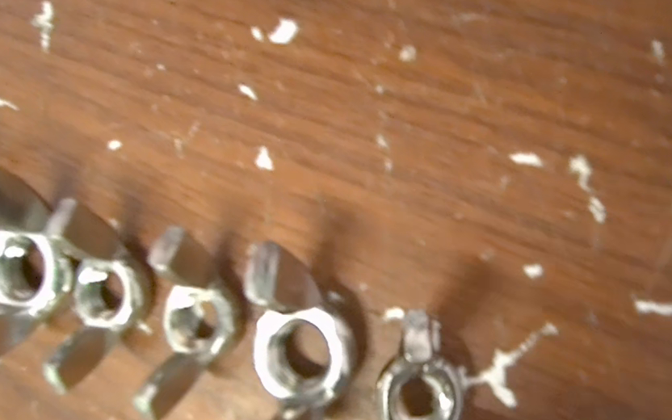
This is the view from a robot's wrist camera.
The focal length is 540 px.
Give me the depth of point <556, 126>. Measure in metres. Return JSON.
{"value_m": 0.098}

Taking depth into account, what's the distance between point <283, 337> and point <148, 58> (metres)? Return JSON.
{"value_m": 0.065}

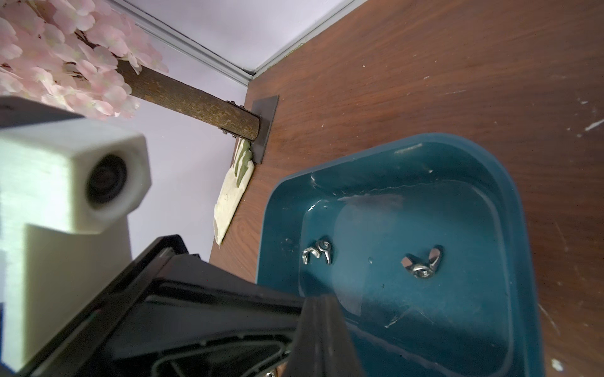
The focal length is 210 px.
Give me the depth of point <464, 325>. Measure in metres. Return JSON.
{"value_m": 0.149}

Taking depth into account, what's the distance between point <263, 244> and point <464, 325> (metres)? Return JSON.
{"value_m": 0.201}

